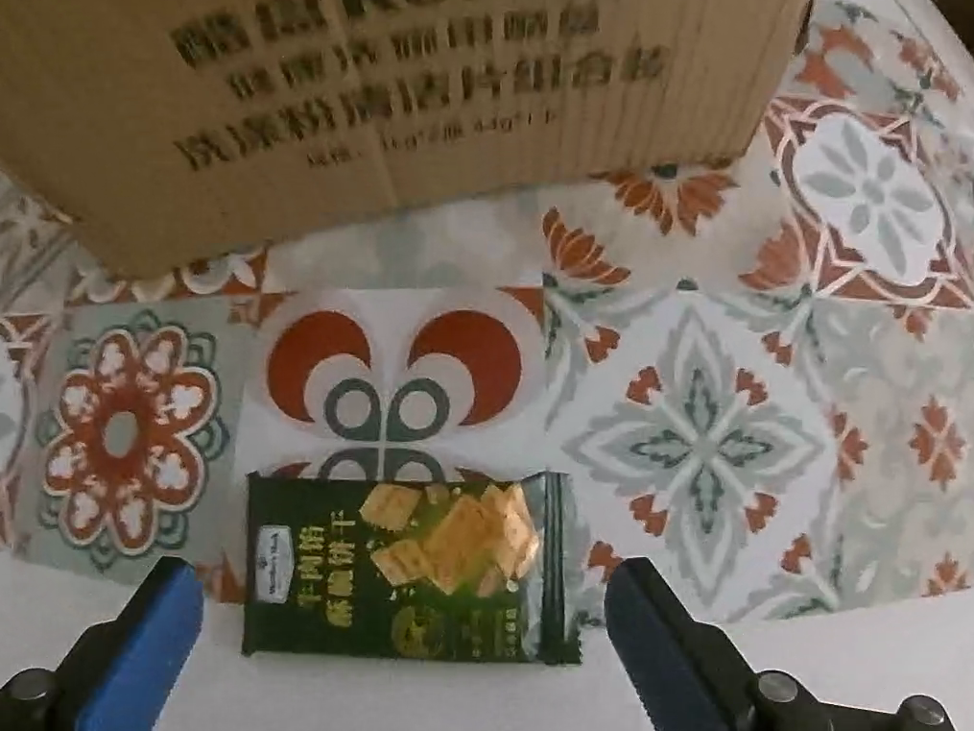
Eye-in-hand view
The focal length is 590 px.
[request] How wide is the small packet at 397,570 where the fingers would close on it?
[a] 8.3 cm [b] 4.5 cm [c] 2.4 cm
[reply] b
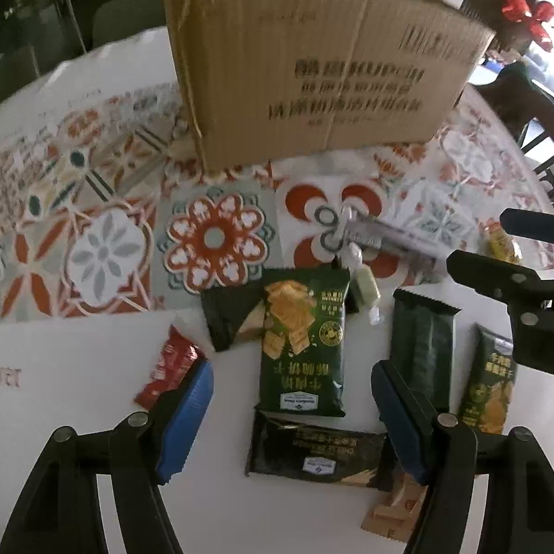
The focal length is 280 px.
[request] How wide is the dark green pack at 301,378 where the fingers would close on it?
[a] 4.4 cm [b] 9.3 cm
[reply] a
